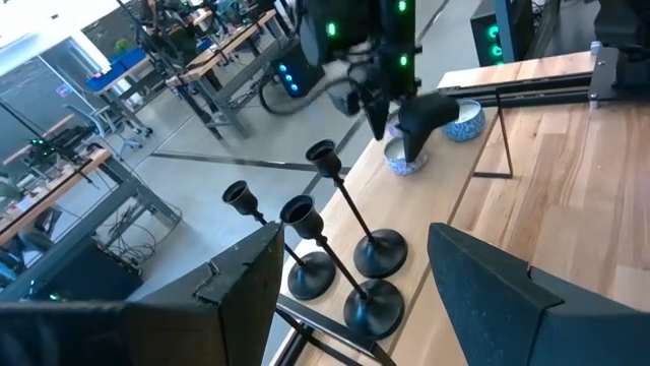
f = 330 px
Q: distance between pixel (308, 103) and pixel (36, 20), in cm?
316.0 centimeters.

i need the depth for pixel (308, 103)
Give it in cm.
354.5 centimeters.

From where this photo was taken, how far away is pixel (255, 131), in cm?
367.8 centimeters.

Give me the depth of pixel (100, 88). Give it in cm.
395.3 centimeters.

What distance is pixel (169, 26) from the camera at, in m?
3.318 meters.

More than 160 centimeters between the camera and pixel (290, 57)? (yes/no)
Yes.

